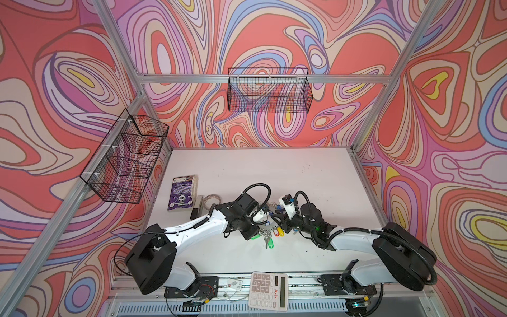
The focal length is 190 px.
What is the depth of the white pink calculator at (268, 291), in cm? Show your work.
Endpoints: (248, 290), (288, 292)
True size ≈ 15.0 cm
Apparent size = √((288 - 248)² + (292 - 290)²) = 40 px
Distance = focal length · true size / apparent size = 190 · 15.0 / 40 = 71.2 cm
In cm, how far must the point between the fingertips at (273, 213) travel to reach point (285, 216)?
9.8
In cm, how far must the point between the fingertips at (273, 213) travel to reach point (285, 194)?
12.8
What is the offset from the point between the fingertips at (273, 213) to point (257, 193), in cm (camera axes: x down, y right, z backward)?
-10.5, -6.9, 13.2
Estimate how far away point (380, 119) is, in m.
1.043
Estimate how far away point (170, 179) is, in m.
1.077
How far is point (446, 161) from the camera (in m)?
0.672
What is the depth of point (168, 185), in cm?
107.7
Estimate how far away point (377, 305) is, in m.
0.703
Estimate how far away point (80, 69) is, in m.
0.631
